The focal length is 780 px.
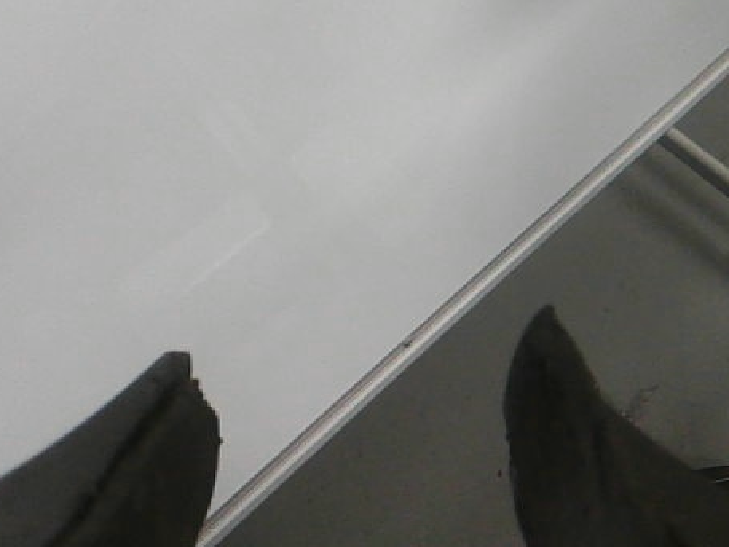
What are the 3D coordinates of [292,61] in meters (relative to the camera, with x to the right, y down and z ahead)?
(-0.032, -0.094, 0.341)

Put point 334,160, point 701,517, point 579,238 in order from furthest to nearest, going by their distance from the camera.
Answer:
point 579,238, point 334,160, point 701,517

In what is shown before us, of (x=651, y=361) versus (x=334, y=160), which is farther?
(x=651, y=361)

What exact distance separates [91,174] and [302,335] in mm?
141

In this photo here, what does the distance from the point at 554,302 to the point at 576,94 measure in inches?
30.30

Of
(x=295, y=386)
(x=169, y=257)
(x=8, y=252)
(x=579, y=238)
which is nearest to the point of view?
(x=8, y=252)

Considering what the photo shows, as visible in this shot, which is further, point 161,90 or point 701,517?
point 161,90

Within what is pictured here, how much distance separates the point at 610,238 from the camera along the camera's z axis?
122.5 cm

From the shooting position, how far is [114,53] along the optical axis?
11.57 inches

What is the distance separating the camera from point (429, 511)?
1089 mm

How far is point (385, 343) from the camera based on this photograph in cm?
44.1

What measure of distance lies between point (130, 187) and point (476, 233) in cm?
20.8

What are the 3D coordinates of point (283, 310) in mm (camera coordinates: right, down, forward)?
(-41, 18, 391)

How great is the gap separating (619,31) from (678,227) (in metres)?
0.852

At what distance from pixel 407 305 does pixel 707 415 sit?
2.760ft

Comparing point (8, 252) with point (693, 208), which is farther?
point (693, 208)

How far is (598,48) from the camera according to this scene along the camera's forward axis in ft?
1.470

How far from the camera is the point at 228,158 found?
0.340 m

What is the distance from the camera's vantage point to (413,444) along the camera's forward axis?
112.1 cm

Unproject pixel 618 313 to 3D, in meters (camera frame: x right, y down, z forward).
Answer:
(0.380, 0.059, 1.182)

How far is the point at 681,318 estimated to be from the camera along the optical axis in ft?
3.864

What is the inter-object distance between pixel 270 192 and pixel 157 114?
0.221ft

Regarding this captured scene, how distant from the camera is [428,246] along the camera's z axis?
17.03 inches
